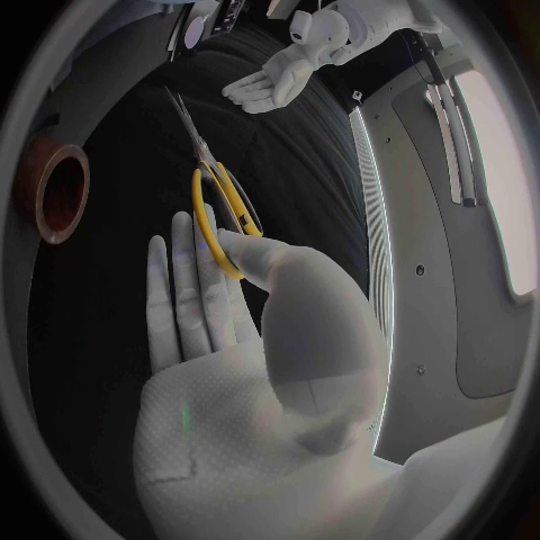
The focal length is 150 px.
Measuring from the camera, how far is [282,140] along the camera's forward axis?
823 mm

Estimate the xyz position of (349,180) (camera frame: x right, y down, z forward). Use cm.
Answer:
(85.8, -73.1, 131.3)

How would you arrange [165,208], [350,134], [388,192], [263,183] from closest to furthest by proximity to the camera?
[165,208], [263,183], [388,192], [350,134]

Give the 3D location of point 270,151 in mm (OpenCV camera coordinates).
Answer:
(27, -534, 754)

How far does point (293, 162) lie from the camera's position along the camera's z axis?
84.8 cm

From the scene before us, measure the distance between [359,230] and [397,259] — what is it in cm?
43.0

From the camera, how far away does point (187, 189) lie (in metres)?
0.499

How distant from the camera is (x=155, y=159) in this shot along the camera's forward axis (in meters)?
0.431

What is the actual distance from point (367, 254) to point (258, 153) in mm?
1298

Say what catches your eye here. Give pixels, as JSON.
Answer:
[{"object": "scissors", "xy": [214, 197]}, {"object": "cup", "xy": [62, 190]}]

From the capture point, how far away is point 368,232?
136.0cm

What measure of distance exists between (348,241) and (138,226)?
1.335 meters

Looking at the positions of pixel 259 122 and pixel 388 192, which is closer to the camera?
pixel 259 122

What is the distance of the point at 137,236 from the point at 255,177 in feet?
1.804

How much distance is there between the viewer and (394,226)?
111.4cm

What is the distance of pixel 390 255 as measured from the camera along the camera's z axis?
110.6 cm

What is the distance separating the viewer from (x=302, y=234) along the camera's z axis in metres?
0.824

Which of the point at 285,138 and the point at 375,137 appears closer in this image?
the point at 285,138
